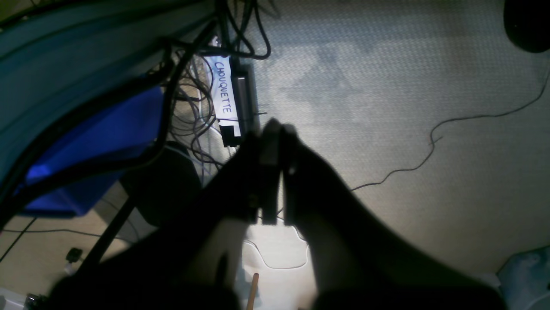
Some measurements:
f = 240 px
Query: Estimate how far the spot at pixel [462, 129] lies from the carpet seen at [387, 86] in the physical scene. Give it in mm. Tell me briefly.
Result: roughly 288 mm
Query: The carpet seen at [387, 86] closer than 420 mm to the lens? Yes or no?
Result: no
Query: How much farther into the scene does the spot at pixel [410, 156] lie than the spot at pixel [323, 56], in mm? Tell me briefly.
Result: Roughly 176 mm farther from the camera.
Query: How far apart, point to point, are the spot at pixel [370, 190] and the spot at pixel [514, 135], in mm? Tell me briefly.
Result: Roughly 460 mm in a straight line.
